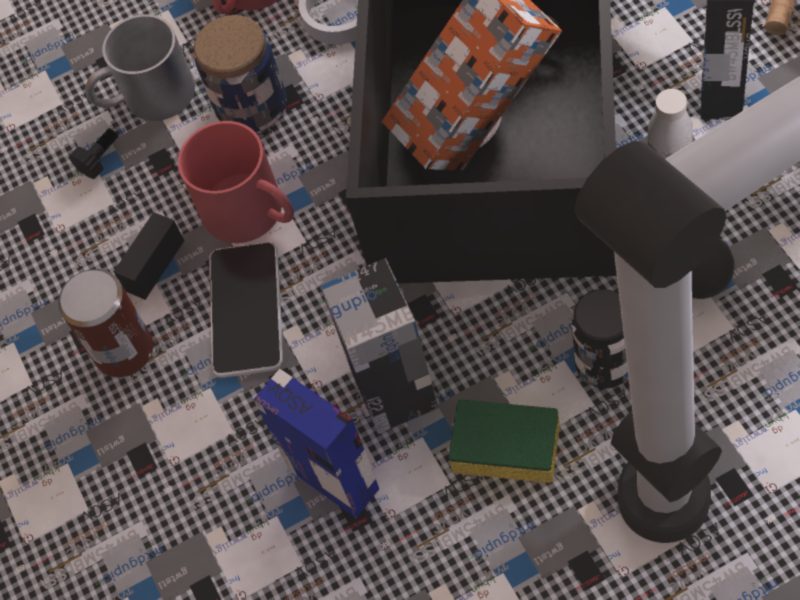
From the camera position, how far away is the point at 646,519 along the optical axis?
56.24 inches

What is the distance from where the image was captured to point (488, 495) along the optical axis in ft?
4.916

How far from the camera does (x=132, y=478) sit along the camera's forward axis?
1.559 metres

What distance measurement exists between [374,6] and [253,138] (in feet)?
0.628

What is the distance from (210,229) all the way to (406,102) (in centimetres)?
26.0

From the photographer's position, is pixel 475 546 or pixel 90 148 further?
pixel 90 148

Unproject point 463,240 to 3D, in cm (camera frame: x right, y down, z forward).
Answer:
(6.4, -6.0, 154.6)

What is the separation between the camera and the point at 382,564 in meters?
1.479

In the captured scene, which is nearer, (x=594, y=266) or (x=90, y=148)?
(x=594, y=266)

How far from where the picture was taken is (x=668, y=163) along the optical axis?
991 mm

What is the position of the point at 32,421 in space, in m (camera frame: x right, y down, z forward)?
(-0.384, 0.127, 1.607)

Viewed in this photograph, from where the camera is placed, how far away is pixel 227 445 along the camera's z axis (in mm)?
1563

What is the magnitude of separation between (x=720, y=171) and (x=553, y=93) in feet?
2.392

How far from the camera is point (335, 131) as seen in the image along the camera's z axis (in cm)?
173.5

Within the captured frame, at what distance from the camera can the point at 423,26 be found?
178.7 cm

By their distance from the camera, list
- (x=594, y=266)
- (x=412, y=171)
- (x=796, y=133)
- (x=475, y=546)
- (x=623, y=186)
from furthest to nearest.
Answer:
(x=412, y=171) → (x=594, y=266) → (x=475, y=546) → (x=796, y=133) → (x=623, y=186)

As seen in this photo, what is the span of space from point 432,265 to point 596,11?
1.286ft

